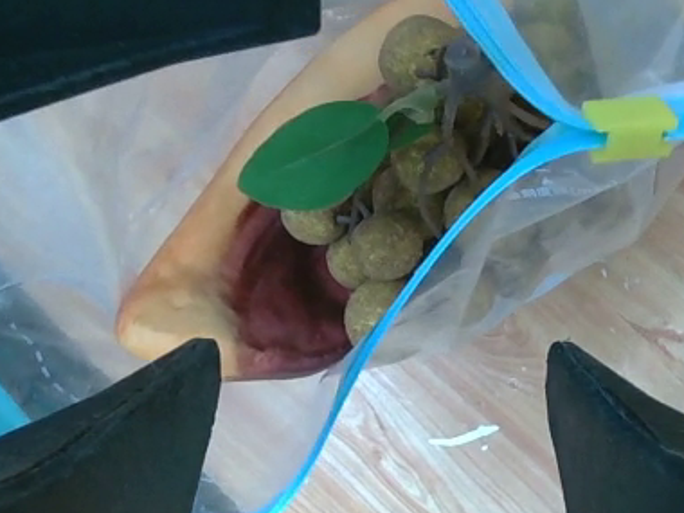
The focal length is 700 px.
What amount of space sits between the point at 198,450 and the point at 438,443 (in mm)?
208

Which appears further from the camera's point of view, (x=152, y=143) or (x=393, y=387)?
(x=152, y=143)

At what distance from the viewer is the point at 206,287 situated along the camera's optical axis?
22.2cm

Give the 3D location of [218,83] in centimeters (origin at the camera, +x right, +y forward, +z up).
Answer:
(-6.4, 37.6, 9.0)

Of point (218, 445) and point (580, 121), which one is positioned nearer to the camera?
point (580, 121)

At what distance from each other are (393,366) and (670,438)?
0.829ft

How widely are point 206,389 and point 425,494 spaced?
0.702 ft

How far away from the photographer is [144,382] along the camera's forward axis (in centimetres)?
12.1

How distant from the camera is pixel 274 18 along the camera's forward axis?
0.407 feet

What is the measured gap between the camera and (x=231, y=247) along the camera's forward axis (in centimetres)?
22.5

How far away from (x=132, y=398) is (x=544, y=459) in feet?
0.80

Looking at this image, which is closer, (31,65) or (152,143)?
(31,65)

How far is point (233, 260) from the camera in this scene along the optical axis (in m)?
0.23

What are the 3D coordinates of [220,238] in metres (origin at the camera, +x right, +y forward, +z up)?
(-0.038, 0.225, 0.006)

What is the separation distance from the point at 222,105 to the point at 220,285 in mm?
177

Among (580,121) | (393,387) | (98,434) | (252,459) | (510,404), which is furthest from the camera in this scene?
(252,459)

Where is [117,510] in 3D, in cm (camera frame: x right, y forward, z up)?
(-3.2, 10.2, -3.6)

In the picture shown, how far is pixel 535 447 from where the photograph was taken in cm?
31.0

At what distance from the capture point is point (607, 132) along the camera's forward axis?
119 mm

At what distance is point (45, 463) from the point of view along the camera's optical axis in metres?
0.09

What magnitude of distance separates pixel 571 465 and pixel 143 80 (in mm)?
335

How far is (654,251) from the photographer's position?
0.959 feet

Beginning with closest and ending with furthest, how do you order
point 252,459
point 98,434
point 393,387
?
point 98,434
point 393,387
point 252,459
